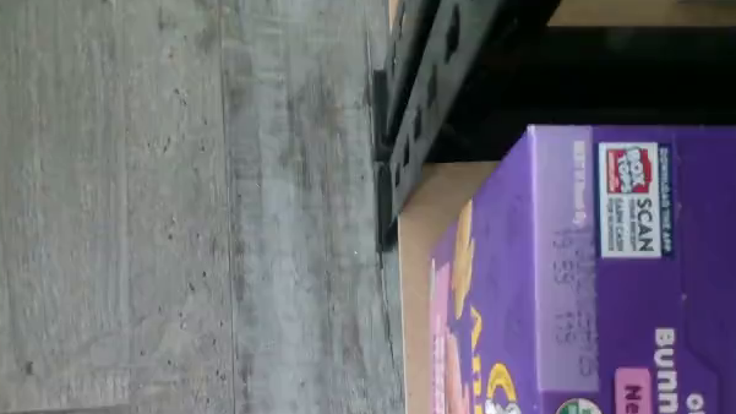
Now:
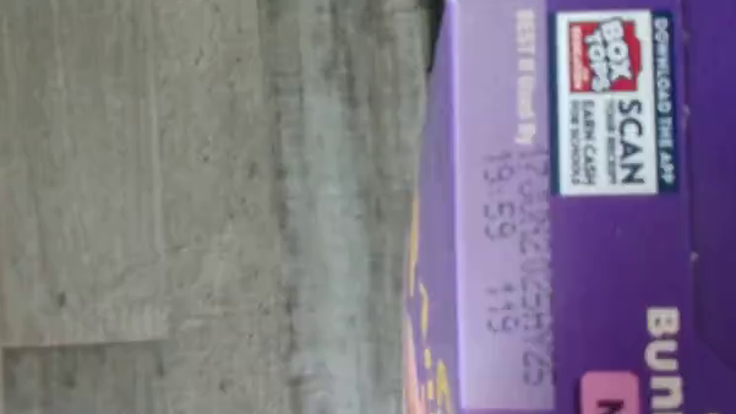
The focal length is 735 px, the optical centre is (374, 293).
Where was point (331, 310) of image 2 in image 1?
[284, 376]
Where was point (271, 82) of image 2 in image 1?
[232, 168]
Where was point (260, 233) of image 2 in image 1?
[218, 304]
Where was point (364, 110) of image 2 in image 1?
[316, 193]
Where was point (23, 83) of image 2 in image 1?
[2, 167]
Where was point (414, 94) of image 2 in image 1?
[362, 180]
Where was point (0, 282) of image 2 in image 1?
out of view
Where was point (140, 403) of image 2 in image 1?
out of view
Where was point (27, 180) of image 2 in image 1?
[1, 255]
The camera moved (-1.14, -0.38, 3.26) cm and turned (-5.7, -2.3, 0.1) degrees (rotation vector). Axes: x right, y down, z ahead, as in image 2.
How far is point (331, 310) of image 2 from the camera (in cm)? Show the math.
Same point in image 1: (284, 376)
Lens distortion: small
Corrected for the turn = (284, 376) rotated by (5.7, 2.3, -0.1) degrees = (314, 302)
Shift in x = 314 − 331 = -17 px
Pixels from centre = 314 − 374 = -60 px
Depth = (focal length × move right − pixels from centre × move ahead) / shift = (735 × (-1.14) − (-60) × 3.26) / (-17) = (-837.9 − (-195.6)) / (-17) = -642.3 / (-17) = 37.8 cm
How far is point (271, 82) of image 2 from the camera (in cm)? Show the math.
Same point in image 1: (232, 168)
Lens distortion: small
Corrected for the turn = (232, 168) rotated by (5.7, 2.3, -0.1) degrees = (259, 93)
Shift in x = 259 − 271 = -12 px
Pixels from centre = 259 − 374 = -115 px
Depth = (focal length × move right − pixels from centre × move ahead) / shift = (735 × (-1.14) − (-115) × 3.26) / (-12) = (-837.9 − (-374.9)) / (-12) = -463 / (-12) = 38.6 cm
